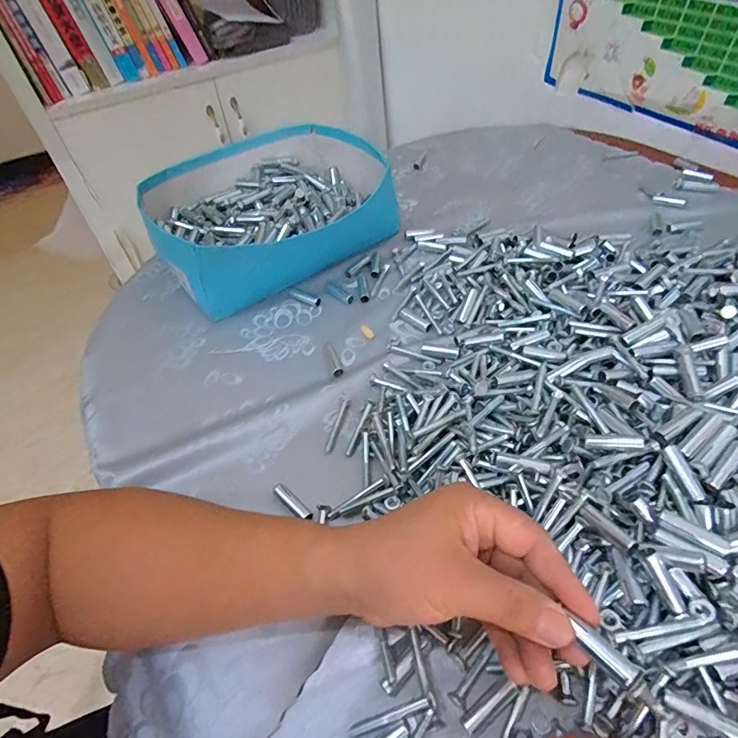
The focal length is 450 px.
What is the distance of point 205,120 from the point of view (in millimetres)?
1079

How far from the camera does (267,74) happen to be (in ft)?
3.764

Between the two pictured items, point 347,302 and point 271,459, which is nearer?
point 271,459

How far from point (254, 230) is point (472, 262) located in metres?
0.269

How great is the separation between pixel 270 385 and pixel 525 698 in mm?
320

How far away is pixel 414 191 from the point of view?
68.9 cm

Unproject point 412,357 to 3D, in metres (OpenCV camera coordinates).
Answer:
(0.044, -0.012, 0.459)

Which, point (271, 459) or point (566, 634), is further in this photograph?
point (271, 459)

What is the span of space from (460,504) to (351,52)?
4.303ft

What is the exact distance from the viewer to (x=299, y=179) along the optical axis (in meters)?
0.647

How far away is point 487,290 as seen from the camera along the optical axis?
49.4 centimetres

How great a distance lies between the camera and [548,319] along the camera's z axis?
1.490ft

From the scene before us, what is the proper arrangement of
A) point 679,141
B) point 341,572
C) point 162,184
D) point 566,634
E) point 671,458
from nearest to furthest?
point 566,634 → point 341,572 → point 671,458 → point 162,184 → point 679,141

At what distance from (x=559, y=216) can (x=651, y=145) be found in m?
0.293

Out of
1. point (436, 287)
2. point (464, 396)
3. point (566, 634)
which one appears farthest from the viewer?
point (436, 287)

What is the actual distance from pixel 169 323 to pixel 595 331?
1.515ft

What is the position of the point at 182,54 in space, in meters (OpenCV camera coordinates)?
(-0.450, -0.759, 1.085)

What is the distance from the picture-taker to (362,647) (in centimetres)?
29.3

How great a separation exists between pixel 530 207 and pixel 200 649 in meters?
0.627

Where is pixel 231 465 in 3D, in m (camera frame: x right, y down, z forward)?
(-0.120, 0.084, 0.393)

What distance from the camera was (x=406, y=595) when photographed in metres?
0.227

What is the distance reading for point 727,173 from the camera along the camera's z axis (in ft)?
2.221
